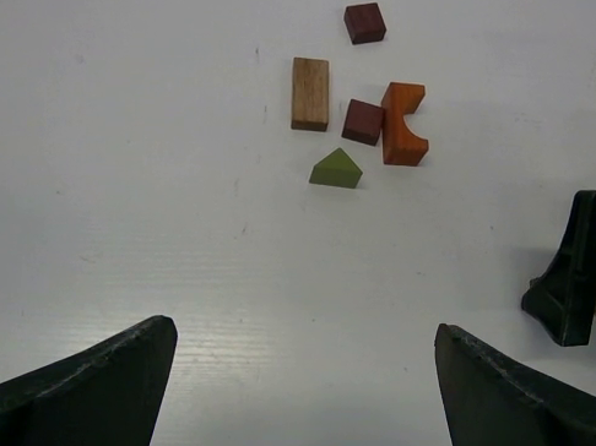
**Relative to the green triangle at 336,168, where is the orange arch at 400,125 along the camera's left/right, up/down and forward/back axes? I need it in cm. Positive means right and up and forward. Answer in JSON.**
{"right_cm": 5.1, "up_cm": 3.8, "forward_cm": 1.7}

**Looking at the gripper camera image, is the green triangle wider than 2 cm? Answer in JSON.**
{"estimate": true}

